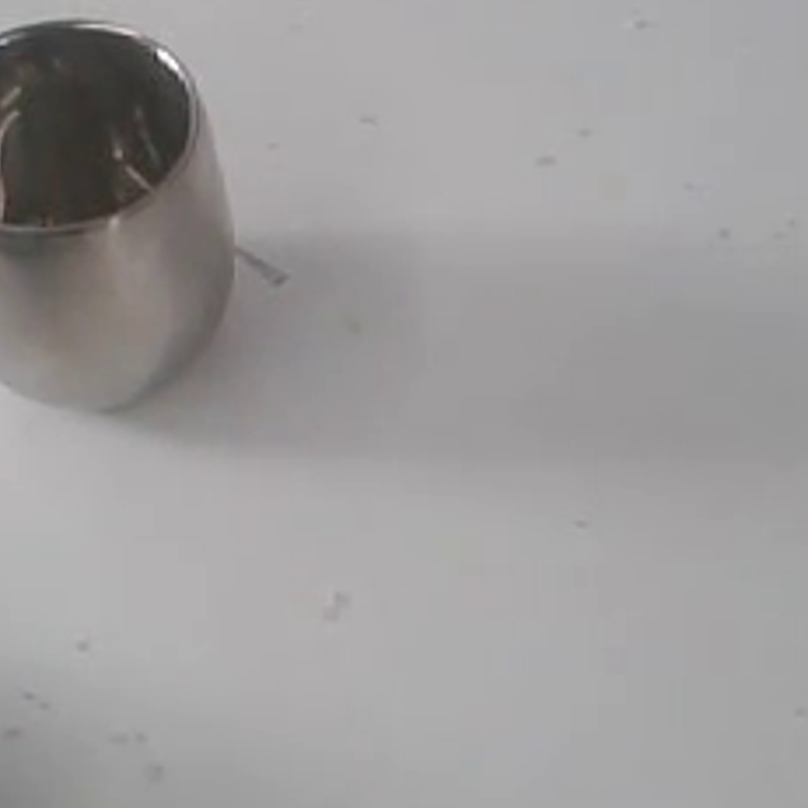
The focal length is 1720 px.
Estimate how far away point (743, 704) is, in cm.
39.0
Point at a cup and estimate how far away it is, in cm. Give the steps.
Pixel: (64, 162)
Edge pixels: (39, 27), (115, 408)
Apparent size = √((115 - 39)² + (408 - 27)²) = 389 px
Real size ≈ 9.4 cm
Distance from the camera = focal length · real size / apparent size = 1720 · 9.4 / 389 = 41.6 cm
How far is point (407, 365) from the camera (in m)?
0.450
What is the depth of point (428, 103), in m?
0.501
